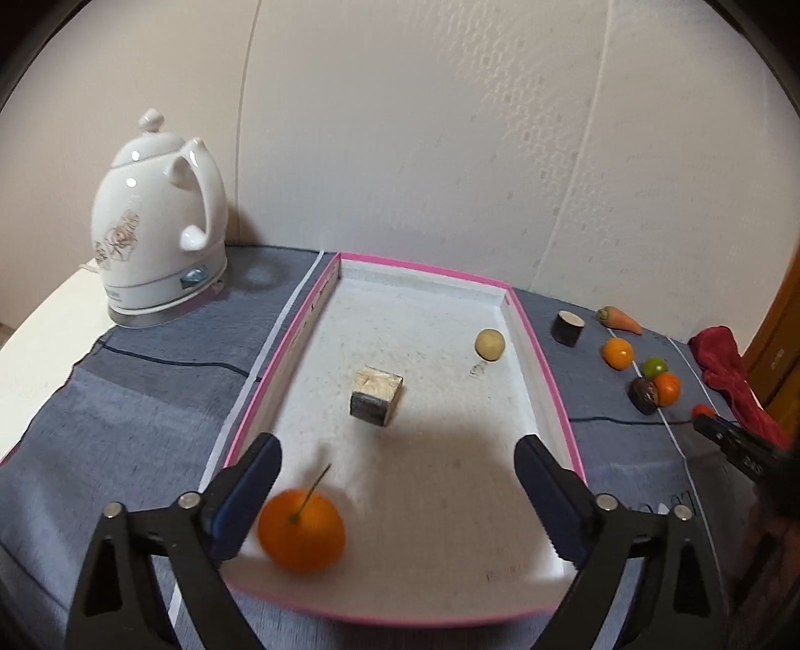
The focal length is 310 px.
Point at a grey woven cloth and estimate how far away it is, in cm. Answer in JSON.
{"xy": [143, 423], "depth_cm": 14.5}
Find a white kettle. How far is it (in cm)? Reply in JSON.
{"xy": [159, 213], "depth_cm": 17.3}
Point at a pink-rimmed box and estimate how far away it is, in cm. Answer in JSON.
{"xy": [448, 542], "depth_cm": 13.6}
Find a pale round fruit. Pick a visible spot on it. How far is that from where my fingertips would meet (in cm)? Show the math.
Where the fingertips would meet: pixel (396, 428), depth ≈ 13.1 cm
Pale round fruit: pixel (490, 344), depth ≈ 24.3 cm
Ahead = object depth − fingertip depth = 24.3 − 13.1 = 11.2 cm
Right of the fingertips ≈ 7.6 cm
Down from the fingertips ≈ -3.8 cm
Distance = √(ahead² + right² + down²) = √(11.2² + 7.6² + (-3.8)²) = 14.1 cm
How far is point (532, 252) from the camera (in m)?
0.345
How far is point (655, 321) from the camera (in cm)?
38.6
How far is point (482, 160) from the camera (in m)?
0.280
